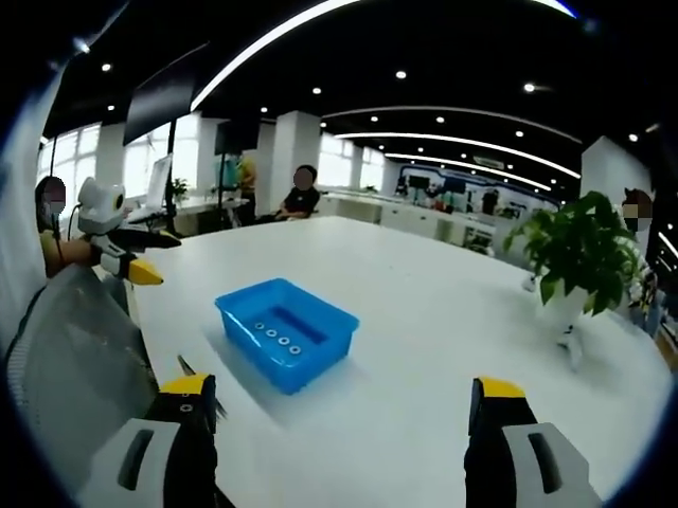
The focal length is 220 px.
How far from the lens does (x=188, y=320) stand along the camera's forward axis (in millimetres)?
293

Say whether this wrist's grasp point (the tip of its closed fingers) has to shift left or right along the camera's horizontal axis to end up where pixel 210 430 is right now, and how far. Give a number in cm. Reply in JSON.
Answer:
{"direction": "left", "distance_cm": 6.1}

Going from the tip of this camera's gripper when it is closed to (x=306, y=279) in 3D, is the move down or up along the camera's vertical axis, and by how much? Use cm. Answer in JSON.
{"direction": "up", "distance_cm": 4.1}

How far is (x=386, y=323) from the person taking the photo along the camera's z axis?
36.0 cm

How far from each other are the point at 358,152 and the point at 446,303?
5889 mm

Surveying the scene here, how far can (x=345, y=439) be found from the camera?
166 mm

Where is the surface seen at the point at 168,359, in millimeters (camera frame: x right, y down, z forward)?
(-227, 116, 210)

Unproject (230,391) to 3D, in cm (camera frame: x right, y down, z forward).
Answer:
(-12.3, 13.2, 19.7)

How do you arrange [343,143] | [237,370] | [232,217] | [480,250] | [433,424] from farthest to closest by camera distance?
[343,143] > [480,250] > [232,217] > [237,370] > [433,424]

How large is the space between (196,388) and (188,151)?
4.601 m

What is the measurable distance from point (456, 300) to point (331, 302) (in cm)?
28.3

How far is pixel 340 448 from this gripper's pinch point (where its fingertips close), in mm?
105

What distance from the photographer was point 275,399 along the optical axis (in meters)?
0.201

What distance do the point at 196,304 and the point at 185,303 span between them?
24mm

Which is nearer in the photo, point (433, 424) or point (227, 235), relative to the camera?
point (433, 424)

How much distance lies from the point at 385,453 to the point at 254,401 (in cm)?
14.0

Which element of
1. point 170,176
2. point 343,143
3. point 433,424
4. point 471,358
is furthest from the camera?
point 343,143

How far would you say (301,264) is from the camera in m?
0.571

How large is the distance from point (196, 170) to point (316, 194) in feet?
9.426

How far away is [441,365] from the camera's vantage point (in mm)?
268

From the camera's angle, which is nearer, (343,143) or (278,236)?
(278,236)

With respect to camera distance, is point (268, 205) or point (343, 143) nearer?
point (268, 205)

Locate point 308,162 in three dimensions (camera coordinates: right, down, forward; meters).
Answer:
(-0.654, -2.089, 3.931)

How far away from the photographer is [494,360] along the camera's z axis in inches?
10.65

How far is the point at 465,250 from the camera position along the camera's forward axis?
3.102 feet

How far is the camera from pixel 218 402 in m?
0.179

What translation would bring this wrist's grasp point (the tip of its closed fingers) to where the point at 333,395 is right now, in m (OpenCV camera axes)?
(-0.014, 0.074, 0.092)
